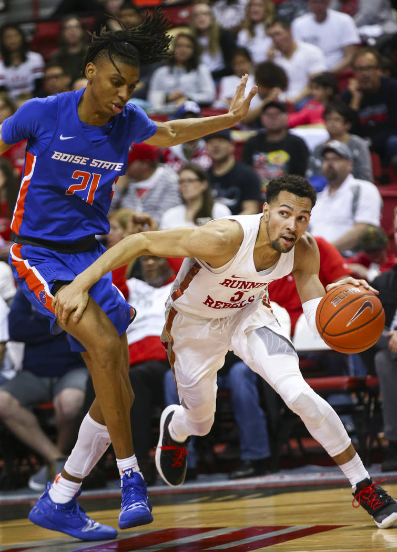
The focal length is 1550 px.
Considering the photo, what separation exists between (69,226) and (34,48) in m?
17.1

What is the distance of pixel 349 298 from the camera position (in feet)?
23.0

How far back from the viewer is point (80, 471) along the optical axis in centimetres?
752

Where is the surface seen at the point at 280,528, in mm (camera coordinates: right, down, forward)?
(379, 1175, 7191)

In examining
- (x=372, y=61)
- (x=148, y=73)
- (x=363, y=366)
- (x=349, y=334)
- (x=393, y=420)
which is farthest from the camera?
(x=148, y=73)

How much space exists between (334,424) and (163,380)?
4.57m

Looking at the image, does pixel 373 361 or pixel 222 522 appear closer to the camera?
pixel 222 522

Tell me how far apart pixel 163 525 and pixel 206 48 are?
13.3m

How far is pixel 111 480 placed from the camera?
11.7m

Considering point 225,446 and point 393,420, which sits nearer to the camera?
point 393,420

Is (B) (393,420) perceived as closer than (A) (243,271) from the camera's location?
No

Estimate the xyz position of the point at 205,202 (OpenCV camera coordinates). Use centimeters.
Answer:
(6, -65, 1359)

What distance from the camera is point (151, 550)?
6562 millimetres

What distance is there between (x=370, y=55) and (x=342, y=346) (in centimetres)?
1017

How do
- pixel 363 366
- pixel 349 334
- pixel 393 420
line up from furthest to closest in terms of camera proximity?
pixel 363 366, pixel 393 420, pixel 349 334

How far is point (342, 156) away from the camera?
1442cm

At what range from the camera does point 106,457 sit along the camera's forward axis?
12.0 m

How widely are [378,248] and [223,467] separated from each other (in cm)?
252

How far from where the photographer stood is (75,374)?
11523 mm

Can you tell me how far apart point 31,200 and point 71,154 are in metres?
0.33

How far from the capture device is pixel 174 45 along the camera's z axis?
62.4ft

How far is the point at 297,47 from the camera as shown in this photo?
62.1ft

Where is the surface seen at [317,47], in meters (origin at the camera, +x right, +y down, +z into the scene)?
(1.51, -2.90, 19.59)
